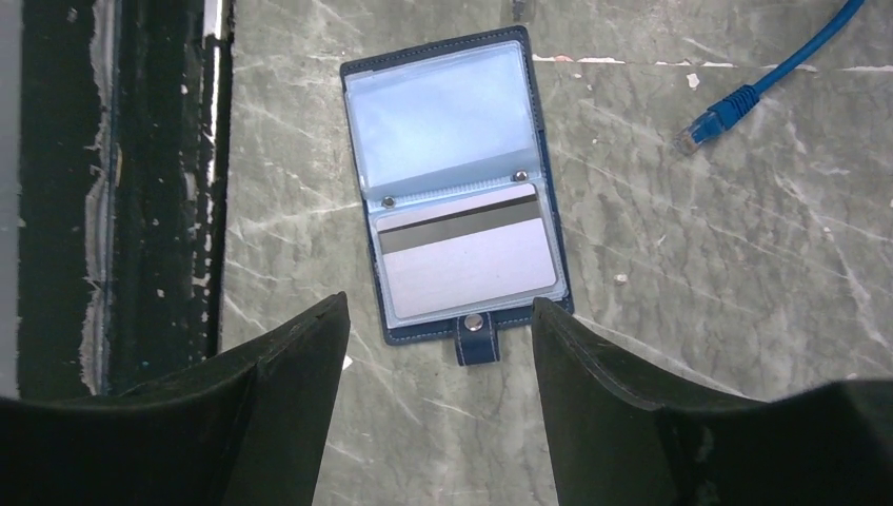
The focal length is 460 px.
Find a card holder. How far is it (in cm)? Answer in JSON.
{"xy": [453, 179], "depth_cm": 23.7}
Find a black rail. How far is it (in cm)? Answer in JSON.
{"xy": [116, 179], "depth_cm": 26.4}
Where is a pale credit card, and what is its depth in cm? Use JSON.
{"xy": [463, 253], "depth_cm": 23.9}
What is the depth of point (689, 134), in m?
0.234
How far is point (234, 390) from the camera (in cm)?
7.5
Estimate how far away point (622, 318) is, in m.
0.247
